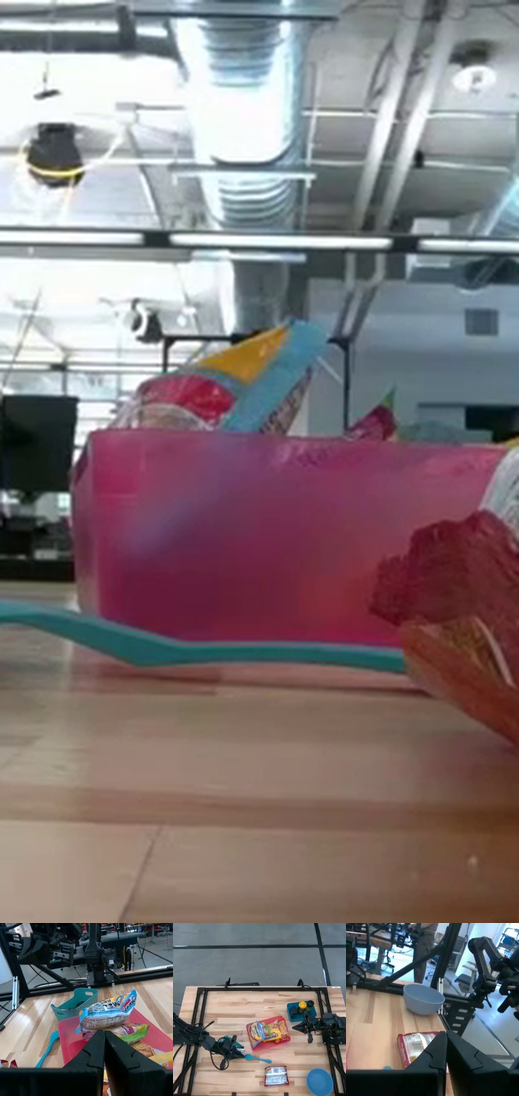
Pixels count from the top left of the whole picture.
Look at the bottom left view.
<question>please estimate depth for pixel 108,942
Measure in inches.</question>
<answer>about 45.9 in</answer>
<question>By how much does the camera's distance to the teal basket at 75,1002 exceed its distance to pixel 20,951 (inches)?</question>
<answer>about 5.5 in</answer>
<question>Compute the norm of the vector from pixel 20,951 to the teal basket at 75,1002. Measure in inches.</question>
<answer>about 9.4 in</answer>
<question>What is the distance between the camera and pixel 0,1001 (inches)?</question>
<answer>about 30.7 in</answer>
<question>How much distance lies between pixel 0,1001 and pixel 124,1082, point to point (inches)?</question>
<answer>about 33.3 in</answer>
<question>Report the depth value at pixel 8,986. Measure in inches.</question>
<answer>about 151.6 in</answer>
